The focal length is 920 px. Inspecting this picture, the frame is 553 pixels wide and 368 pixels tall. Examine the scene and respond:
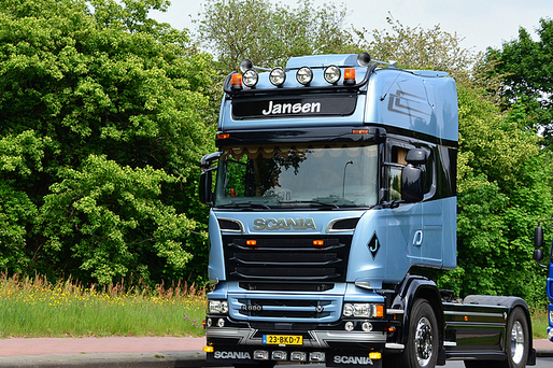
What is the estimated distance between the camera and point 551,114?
5403cm

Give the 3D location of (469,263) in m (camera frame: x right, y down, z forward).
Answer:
(7.51, 3.08, 35.72)

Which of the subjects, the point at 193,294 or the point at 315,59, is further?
the point at 193,294

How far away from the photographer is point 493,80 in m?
45.5

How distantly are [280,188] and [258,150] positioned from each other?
66 cm

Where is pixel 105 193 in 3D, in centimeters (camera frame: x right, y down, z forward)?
(-573, 31, 3124)

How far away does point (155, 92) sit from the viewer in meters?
32.6

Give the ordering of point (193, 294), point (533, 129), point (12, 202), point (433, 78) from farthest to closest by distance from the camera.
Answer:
point (533, 129) > point (12, 202) > point (193, 294) > point (433, 78)

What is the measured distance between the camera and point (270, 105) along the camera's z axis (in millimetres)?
12549

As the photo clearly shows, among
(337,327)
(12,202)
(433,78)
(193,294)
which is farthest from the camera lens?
(12,202)

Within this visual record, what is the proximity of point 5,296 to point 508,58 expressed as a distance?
4313cm

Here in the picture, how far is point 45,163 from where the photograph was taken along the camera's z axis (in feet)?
109

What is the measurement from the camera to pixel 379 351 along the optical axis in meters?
11.6

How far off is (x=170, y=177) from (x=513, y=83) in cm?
3001

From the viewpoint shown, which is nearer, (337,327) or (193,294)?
(337,327)

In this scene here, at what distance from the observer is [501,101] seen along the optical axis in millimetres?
47252

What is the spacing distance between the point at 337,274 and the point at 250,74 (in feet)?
10.1

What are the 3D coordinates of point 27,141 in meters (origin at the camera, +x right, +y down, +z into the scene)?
(-8.33, -1.42, 31.22)

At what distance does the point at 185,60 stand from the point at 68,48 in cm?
574

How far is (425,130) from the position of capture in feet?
42.9

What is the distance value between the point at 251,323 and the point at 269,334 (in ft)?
1.00

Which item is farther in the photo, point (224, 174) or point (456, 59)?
point (456, 59)

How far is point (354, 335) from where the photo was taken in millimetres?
11473
